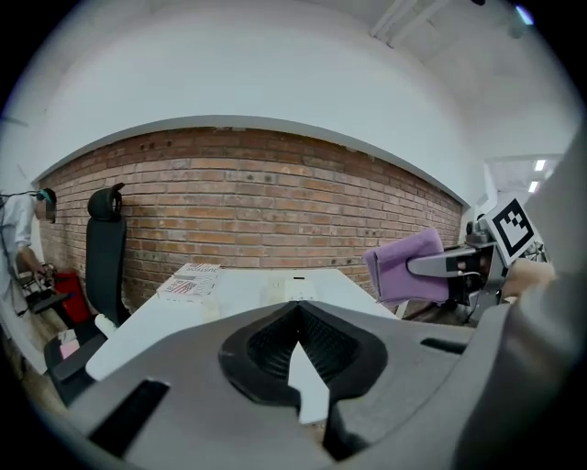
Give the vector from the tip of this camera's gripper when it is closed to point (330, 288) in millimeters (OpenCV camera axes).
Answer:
(143, 176, 438)

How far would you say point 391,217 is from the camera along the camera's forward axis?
0.84 m

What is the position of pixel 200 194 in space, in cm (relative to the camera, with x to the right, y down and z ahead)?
(-44.4, -18.8, 56.9)

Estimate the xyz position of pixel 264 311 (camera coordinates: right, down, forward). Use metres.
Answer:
(-0.022, 0.056, 0.091)

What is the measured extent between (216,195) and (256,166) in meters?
0.23

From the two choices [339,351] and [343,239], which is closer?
[339,351]

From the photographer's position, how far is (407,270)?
0.590 feet

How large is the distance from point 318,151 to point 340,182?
20.6cm

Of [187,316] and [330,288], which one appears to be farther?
[330,288]

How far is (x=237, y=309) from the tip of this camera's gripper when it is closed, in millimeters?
363

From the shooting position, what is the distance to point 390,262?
0.19 m

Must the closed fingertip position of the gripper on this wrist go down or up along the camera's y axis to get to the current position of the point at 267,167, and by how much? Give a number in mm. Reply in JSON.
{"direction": "up", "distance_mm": 372}

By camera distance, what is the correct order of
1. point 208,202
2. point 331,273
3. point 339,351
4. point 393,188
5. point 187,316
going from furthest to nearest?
1. point 393,188
2. point 331,273
3. point 208,202
4. point 187,316
5. point 339,351

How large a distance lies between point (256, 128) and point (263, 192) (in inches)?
12.13

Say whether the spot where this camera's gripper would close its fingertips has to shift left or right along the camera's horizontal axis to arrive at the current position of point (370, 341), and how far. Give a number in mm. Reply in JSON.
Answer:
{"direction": "right", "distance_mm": 26}

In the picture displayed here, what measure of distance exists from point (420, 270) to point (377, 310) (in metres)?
0.33

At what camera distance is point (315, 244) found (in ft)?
2.41

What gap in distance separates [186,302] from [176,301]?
3.7 cm

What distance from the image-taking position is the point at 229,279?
54.5cm

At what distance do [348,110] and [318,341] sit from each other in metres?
0.85

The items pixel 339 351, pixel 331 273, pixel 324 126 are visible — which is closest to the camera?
pixel 339 351

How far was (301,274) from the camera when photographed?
0.67 metres

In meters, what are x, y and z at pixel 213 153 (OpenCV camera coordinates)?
(-0.388, -0.384, 0.553)

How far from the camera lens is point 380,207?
2.636 feet

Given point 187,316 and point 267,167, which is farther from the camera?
point 267,167

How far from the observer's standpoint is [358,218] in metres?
0.77

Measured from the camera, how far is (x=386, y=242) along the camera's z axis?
0.86 m
